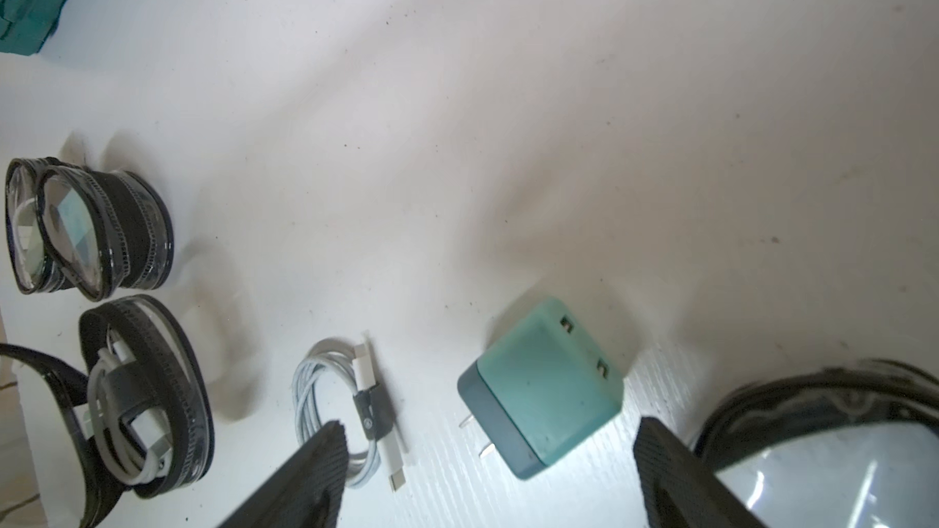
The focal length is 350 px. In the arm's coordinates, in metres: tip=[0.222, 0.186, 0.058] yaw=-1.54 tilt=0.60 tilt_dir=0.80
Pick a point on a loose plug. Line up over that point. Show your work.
Loose plug: pixel (541, 386)
Spot straight below the gripper: (523, 393)
Gap right in the image ≈ 0.006 m
Gap up in the image ≈ 0.003 m
Image right, in the arm's axes = (cos(yaw), sin(yaw)) = (cos(-1.54), sin(-1.54)) = (0.031, -1.000)
Image up, in the arm's axes = (-sin(yaw), cos(yaw)) = (1.000, 0.031)
Move = gap right × image right + gap up × image up = 0.006 × (0.031, -1.000) + 0.003 × (1.000, 0.031) = (0.003, -0.006) m
Target = tip + move = (0.222, 0.186) + (0.003, -0.006) = (0.225, 0.180) m
Distance to move = √(0.003² + (-0.006)²) = 0.007 m
Already lined up (within 0.02 m)? 0.007 < 0.02, so yes
